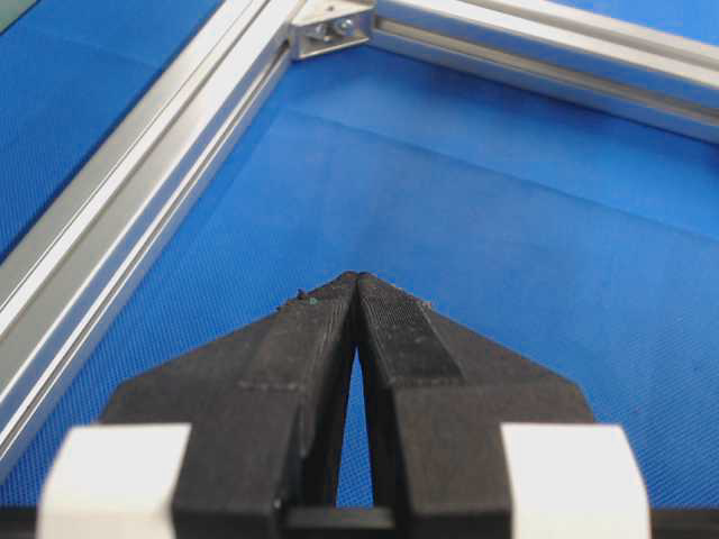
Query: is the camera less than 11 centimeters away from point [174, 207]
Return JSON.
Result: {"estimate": false}
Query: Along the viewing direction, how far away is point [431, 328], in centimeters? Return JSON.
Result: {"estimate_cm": 10.5}
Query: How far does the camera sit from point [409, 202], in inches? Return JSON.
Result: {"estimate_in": 11.2}
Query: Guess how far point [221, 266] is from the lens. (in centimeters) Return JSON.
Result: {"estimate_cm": 26.1}
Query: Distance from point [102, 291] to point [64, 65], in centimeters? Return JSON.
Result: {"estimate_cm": 14.2}
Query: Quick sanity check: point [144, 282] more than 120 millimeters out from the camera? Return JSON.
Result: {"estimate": true}
